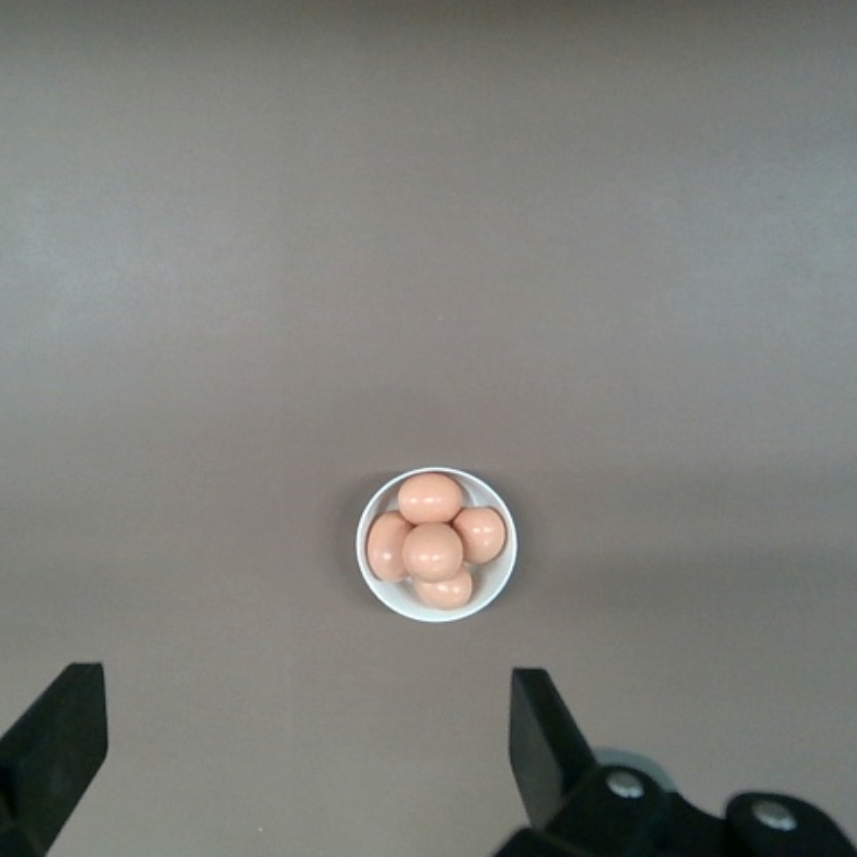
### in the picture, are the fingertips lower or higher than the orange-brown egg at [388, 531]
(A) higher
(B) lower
(B) lower

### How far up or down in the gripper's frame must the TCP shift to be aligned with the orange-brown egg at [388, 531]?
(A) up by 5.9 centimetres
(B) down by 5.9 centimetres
(B) down by 5.9 centimetres

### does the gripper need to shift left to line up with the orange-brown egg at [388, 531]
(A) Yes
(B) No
(B) No

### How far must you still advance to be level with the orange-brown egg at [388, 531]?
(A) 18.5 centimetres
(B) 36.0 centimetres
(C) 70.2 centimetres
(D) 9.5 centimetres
(B) 36.0 centimetres

